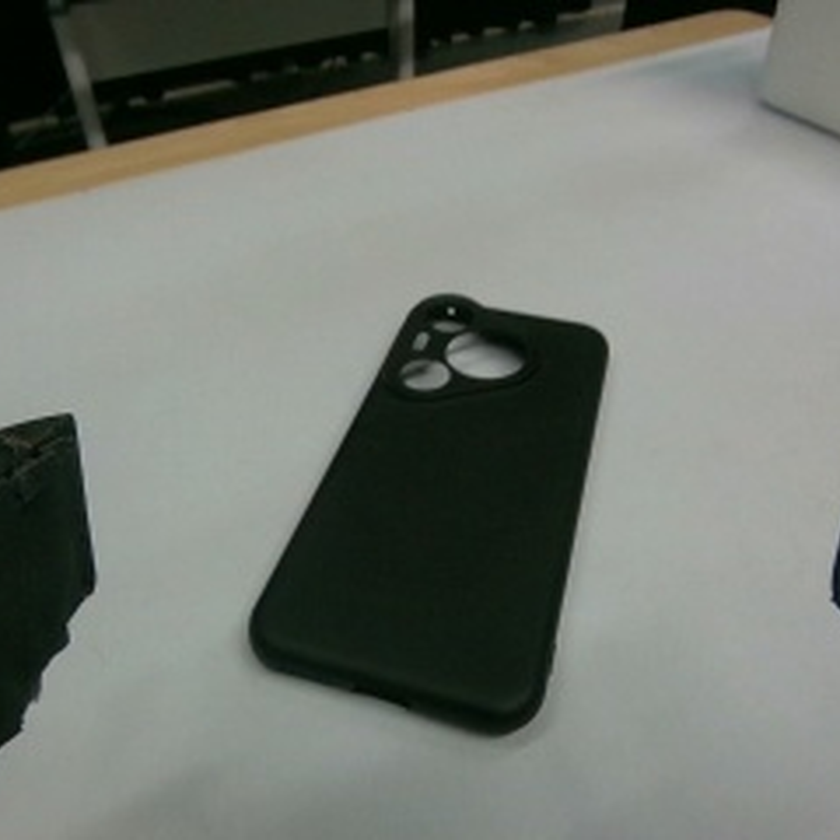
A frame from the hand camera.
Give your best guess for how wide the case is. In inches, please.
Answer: 3.0
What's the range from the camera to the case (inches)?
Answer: 8.8
